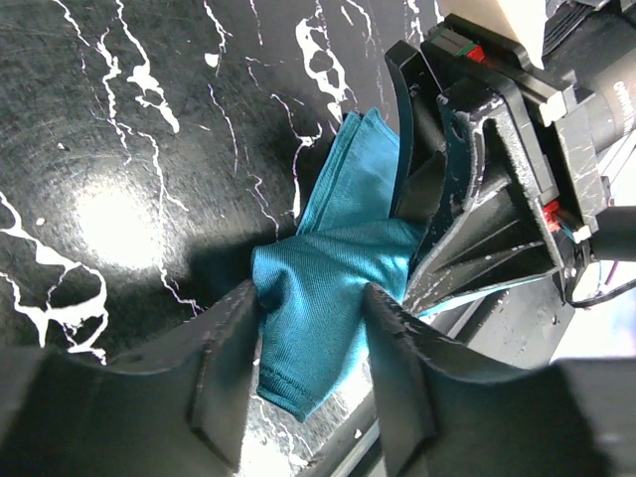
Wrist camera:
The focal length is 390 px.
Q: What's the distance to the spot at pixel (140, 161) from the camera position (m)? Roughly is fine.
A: 0.15
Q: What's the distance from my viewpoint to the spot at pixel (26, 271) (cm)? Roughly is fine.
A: 12
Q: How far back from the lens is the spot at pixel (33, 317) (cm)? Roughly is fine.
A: 13
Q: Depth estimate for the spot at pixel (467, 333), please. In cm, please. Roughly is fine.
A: 31
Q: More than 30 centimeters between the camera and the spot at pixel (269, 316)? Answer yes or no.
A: no
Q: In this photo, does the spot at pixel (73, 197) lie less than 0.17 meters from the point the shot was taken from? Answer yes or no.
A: yes
